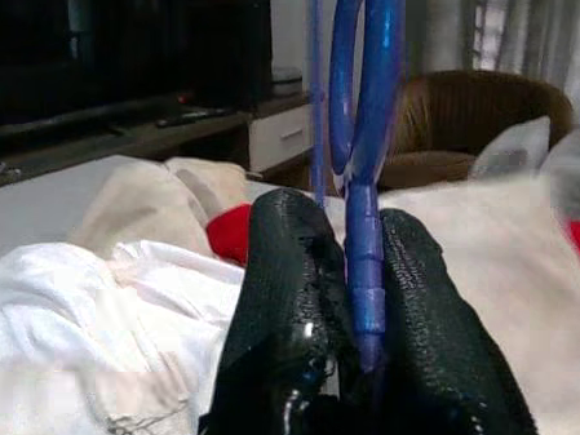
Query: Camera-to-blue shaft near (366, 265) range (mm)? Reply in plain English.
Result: It's 73 millimetres away.
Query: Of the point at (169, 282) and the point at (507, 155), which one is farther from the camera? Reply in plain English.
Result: The point at (507, 155) is the farther one.
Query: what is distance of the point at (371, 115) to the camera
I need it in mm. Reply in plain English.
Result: The depth is 77 millimetres.
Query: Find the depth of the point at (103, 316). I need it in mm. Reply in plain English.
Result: Roughly 285 millimetres.
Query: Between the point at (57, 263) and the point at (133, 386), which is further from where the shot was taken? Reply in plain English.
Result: The point at (57, 263) is more distant.
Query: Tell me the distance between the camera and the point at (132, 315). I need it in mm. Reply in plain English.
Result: It's 289 millimetres away.
